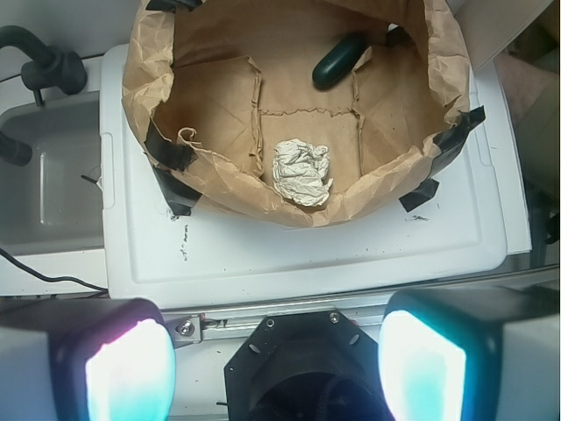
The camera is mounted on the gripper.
Taking depth into account, what's the distance between the spot at <259, 123> and the spot at <205, 39>? Tell me briefly.
Roughly 103 mm in a straight line.
Report the depth value at the spot at <326, 267>. Tell me briefly.
Looks like 285 mm.
Where in the image can you see a brown paper bag?
<145, 79>
Find the white paper. Give the pixel, then the depth in mm.
<302, 173>, 257 mm
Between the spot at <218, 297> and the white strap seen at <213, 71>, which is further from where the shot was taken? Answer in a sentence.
This photo doesn't show any white strap.
